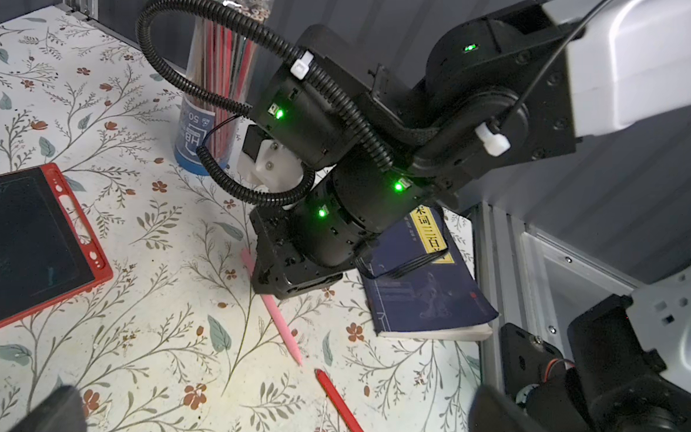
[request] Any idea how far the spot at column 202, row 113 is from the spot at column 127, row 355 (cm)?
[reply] 22.2 cm
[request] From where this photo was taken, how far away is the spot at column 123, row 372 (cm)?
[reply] 28.5 cm
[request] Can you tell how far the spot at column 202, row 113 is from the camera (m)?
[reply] 0.383 m
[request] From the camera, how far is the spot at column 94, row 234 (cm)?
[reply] 33.5 cm
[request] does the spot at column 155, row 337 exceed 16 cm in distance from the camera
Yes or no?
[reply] yes
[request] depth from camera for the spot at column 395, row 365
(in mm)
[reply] 403 mm
